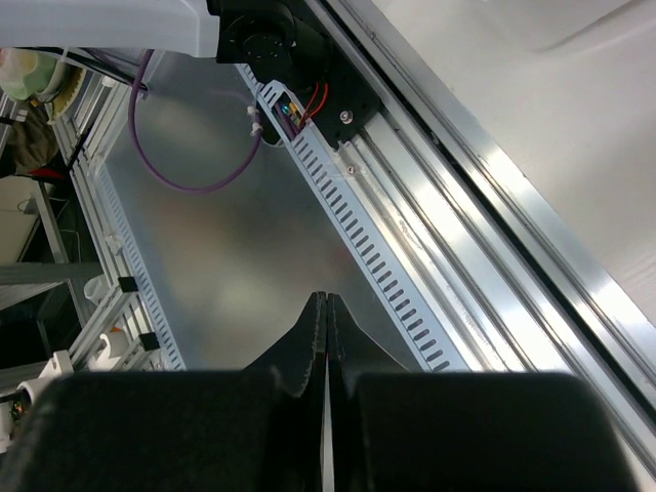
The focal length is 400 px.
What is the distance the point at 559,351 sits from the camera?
312 millimetres

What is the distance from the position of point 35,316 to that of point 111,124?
7.734ft

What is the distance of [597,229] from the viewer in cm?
29.8

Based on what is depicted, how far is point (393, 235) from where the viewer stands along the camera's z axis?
0.394 m

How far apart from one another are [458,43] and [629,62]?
0.436 feet

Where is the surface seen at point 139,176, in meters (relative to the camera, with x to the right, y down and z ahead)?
(-0.319, -0.122, 0.662)

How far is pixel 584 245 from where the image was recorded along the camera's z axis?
0.302m

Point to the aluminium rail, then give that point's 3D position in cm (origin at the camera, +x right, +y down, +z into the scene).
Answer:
[482,265], at (12.9, 1.3, 34.5)

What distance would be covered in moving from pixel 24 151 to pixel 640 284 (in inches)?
63.45

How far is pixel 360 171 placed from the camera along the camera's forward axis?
41.5 centimetres

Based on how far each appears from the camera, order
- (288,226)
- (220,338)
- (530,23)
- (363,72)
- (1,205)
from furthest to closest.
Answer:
1. (1,205)
2. (220,338)
3. (288,226)
4. (363,72)
5. (530,23)

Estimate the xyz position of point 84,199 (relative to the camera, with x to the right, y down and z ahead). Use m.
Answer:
(-0.485, -0.100, 0.779)

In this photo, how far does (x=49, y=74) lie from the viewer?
717mm

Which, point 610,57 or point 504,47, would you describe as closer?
point 610,57

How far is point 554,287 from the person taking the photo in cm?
31.5

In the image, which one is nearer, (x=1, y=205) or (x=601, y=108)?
(x=601, y=108)

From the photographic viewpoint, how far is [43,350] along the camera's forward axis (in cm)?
239.2

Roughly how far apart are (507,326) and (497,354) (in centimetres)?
2.6
